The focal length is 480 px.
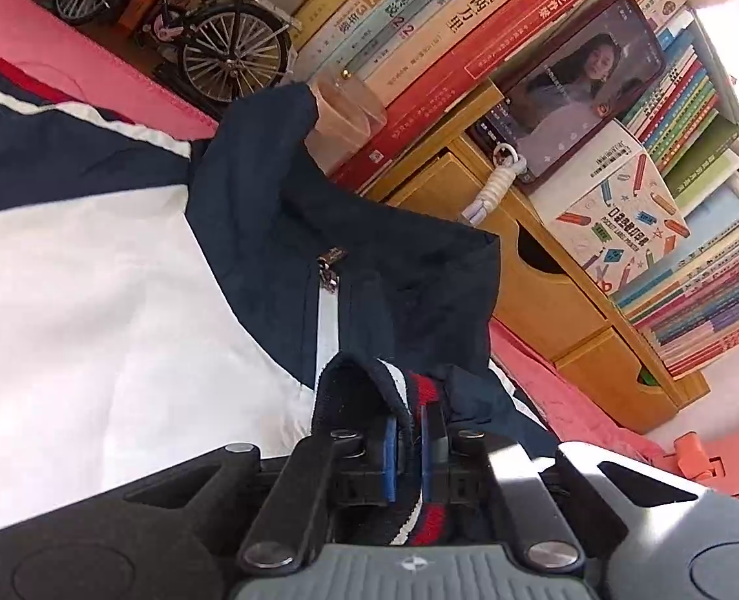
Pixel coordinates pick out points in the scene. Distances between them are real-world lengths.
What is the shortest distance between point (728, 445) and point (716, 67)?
16.55 inches

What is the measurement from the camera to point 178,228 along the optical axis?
17.2 cm

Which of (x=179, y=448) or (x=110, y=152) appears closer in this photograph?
(x=179, y=448)

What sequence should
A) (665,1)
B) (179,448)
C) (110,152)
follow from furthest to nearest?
(665,1), (110,152), (179,448)

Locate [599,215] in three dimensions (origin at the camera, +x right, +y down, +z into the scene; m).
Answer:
(0.166, -0.062, 0.319)

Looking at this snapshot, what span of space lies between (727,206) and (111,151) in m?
0.481

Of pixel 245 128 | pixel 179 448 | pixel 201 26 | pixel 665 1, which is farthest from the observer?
pixel 665 1

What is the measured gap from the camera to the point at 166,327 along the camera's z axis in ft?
0.500

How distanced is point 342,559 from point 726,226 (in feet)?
1.524

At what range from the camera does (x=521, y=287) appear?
36.4 cm

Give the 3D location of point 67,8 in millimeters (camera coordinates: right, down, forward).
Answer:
(-177, -163, 196)

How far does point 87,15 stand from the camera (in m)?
0.201

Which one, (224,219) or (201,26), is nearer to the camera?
(224,219)

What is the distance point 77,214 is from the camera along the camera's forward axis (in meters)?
0.144

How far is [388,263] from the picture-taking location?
267mm

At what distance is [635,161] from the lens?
0.287 m

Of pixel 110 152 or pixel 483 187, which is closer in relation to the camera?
pixel 110 152

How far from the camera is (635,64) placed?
28.8 centimetres

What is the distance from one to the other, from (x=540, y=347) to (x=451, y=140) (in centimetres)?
21.8

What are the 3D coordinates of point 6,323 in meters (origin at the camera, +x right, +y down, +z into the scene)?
(-0.106, 0.007, 0.111)

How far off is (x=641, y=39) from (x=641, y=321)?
0.282 metres

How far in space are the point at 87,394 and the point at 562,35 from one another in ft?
1.103

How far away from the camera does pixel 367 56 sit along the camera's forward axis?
275mm
